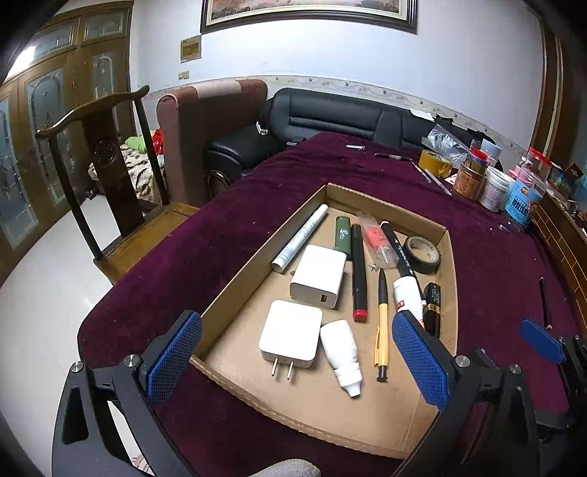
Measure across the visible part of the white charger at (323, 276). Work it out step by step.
Actual size: about 4.5 cm
Endpoints: (295, 270), (341, 281)
Apparent size = sqrt((341 - 295)^2 + (281 - 270)^2) = 47 px
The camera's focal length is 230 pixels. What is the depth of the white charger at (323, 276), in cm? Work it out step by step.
Depth = focal length * actual size / apparent size = 230 * 4.5 / 47 = 22.0 cm
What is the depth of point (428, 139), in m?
1.135
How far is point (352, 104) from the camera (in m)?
1.283
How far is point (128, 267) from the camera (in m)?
0.558
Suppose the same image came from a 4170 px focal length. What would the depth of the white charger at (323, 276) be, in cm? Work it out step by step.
Depth = focal length * actual size / apparent size = 4170 * 4.5 / 47 = 399.3 cm
